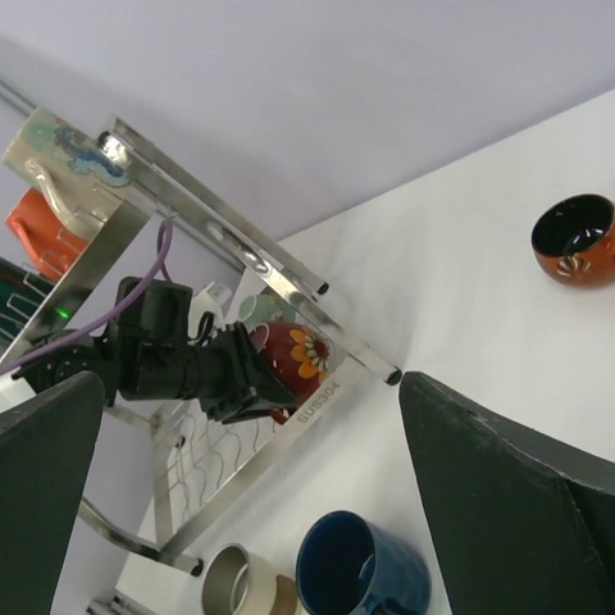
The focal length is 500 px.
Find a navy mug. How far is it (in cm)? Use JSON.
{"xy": [355, 569], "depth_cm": 48.0}
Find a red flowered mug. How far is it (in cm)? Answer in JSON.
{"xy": [295, 351], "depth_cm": 60.0}
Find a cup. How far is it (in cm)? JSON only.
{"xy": [264, 595], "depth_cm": 49.5}
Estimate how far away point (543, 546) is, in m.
0.076
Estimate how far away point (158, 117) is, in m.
0.873
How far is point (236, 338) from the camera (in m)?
0.562
